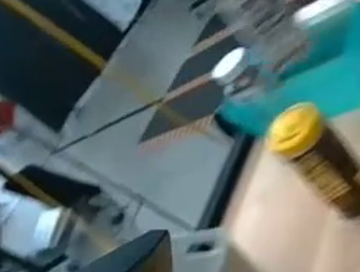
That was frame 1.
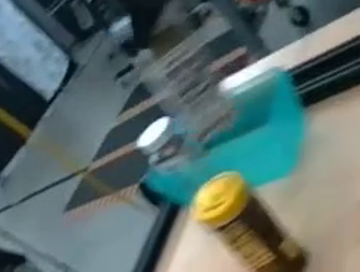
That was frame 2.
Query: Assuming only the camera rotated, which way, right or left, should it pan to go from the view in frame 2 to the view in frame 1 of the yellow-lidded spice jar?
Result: left
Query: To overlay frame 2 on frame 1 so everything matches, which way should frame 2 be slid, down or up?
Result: up
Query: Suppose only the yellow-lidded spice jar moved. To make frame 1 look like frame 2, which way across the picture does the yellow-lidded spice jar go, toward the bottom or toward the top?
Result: toward the bottom
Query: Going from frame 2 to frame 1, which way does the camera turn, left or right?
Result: left
